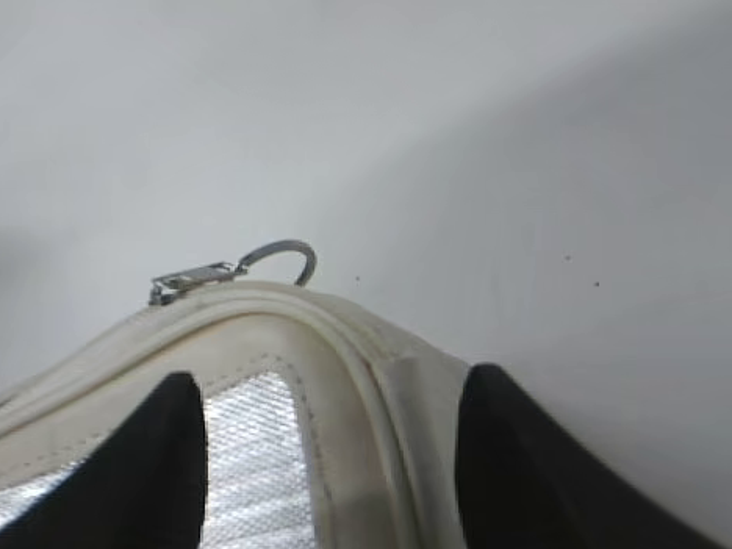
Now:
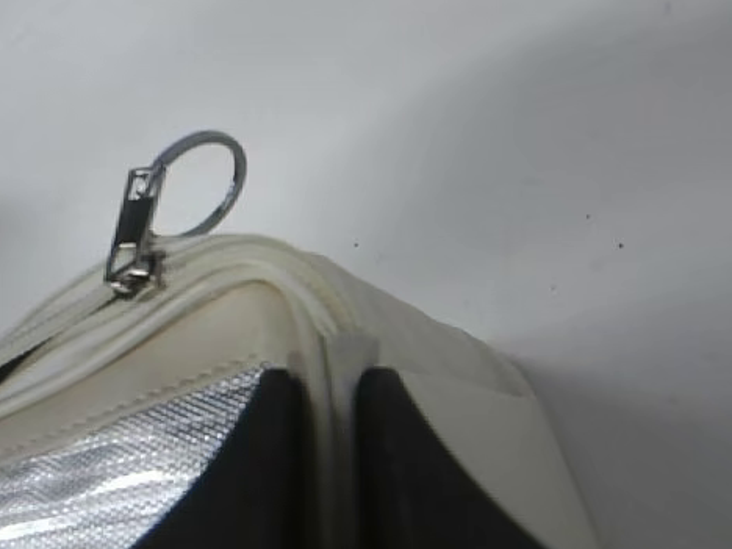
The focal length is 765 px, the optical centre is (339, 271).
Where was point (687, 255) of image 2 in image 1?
[657, 293]
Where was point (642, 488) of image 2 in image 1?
hidden
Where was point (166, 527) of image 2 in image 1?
on the gripper
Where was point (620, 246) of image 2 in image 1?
[598, 284]
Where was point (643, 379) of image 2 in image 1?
[620, 402]
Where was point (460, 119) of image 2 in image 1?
[454, 167]
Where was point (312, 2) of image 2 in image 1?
[315, 55]
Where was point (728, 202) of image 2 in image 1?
[692, 247]
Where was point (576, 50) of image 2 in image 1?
[558, 109]
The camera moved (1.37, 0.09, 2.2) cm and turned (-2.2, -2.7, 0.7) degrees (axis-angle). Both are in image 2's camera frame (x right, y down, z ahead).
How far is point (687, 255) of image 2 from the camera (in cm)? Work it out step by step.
Same point in image 1: (657, 293)
Lens distortion: small
Corrected for the turn = (657, 293) rotated by (2.2, 2.7, -0.7) degrees = (700, 260)
Disparity in x = 700 − 687 = 13 px
Pixels from centre = 700 − 339 = 361 px
Depth = (focal length × move right − pixels from centre × move ahead) ÷ disparity = (765 × 1.37 − 361 × 2.2) ÷ 13 = (1048.05 − 794.2) ÷ 13 = 253.85 ÷ 13 = 19.5 cm
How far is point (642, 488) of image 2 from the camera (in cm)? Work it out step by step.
Same point in image 1: hidden, so can't triangulate
Depth by eye ≈ 18.8 cm
